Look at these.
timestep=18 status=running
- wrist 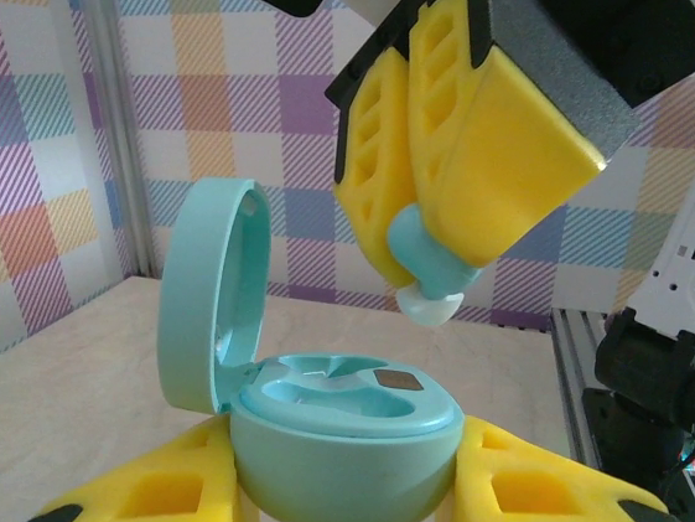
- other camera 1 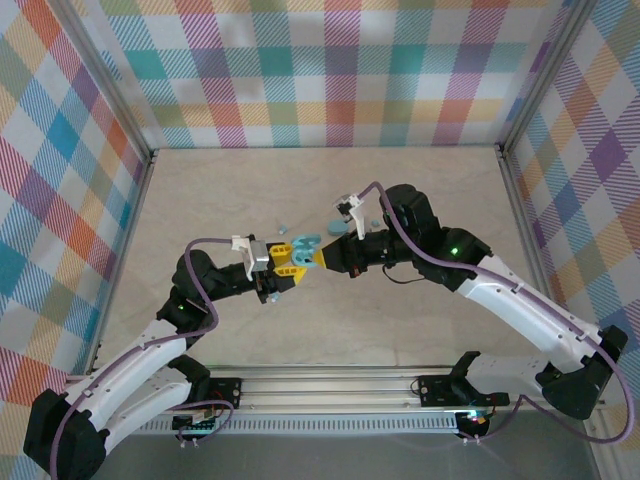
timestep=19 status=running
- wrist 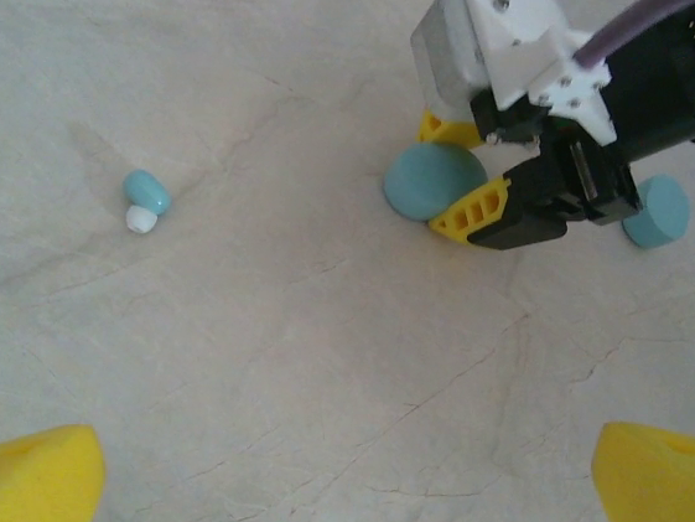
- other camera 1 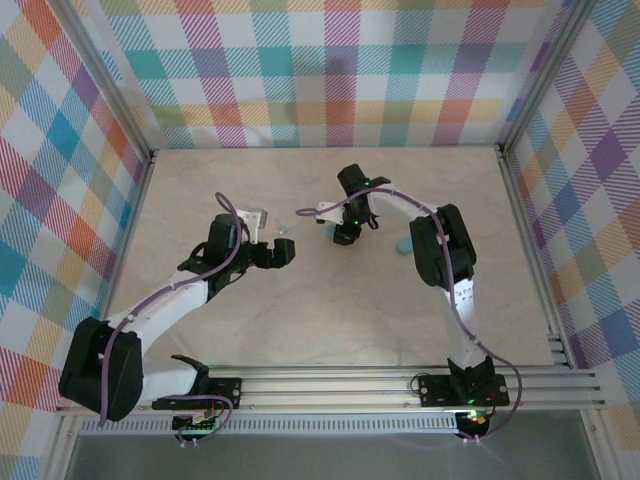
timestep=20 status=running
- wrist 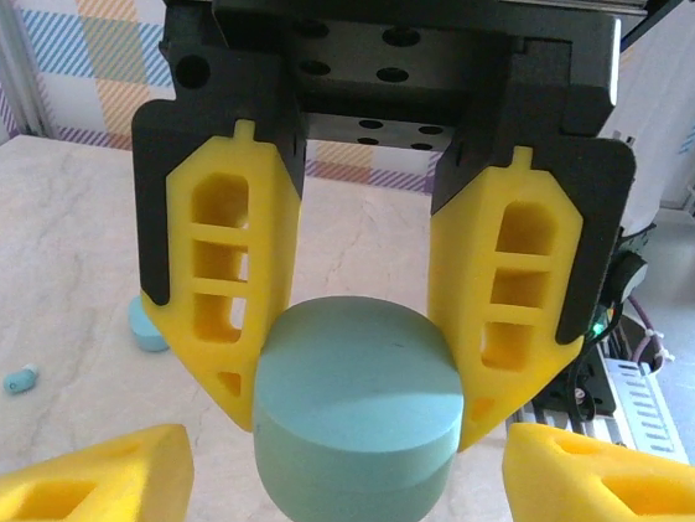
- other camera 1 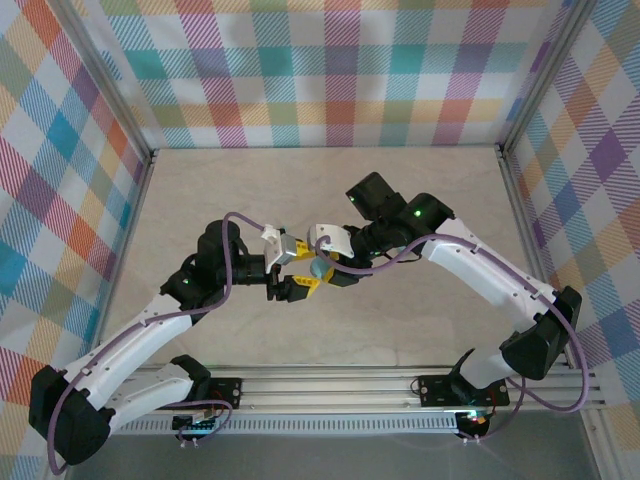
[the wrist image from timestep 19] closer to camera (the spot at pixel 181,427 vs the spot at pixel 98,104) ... The spot at pixel 181,427
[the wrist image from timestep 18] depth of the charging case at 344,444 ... 2.5 inches
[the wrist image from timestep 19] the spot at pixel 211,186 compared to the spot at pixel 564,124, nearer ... The spot at pixel 564,124
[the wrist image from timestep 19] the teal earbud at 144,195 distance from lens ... 8.1 inches
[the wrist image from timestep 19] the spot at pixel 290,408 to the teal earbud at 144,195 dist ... 4.4 inches
